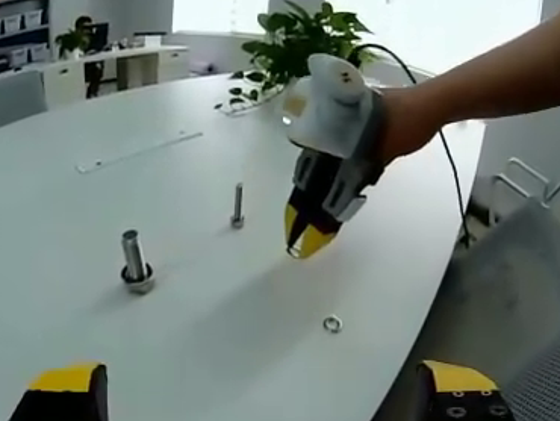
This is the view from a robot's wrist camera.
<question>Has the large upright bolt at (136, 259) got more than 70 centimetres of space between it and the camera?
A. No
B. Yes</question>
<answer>A</answer>
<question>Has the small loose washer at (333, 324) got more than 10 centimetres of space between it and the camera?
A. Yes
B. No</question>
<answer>A</answer>
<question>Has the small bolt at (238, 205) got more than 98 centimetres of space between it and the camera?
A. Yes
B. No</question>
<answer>B</answer>
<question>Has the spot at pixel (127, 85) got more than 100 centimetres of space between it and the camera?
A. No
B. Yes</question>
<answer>B</answer>
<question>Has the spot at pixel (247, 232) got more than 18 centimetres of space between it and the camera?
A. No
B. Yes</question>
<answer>B</answer>
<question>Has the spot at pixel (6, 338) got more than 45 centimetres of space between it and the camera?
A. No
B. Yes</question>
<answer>A</answer>
